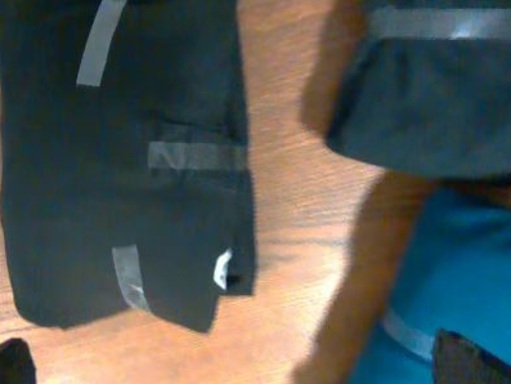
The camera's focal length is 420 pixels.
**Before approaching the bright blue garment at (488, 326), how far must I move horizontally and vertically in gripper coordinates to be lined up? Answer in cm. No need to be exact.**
Move 13 centimetres to the right and 6 centimetres down.

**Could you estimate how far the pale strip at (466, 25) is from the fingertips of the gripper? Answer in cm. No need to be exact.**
About 20 centimetres.

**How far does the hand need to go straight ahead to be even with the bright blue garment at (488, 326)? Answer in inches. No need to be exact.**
I'd say 3 inches.

